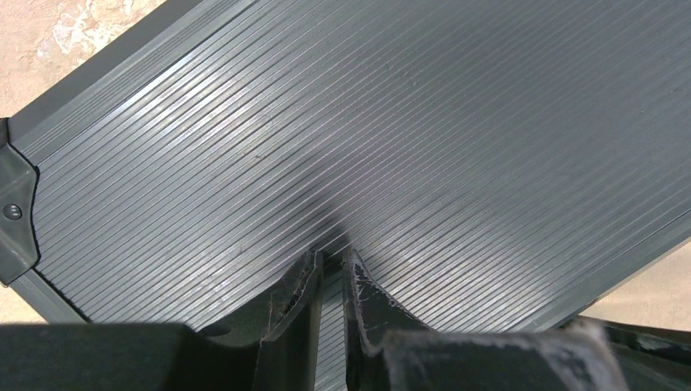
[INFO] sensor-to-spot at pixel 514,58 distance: 5 inches.
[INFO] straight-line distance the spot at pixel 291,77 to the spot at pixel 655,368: 8 inches.
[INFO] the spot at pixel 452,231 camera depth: 6 inches.
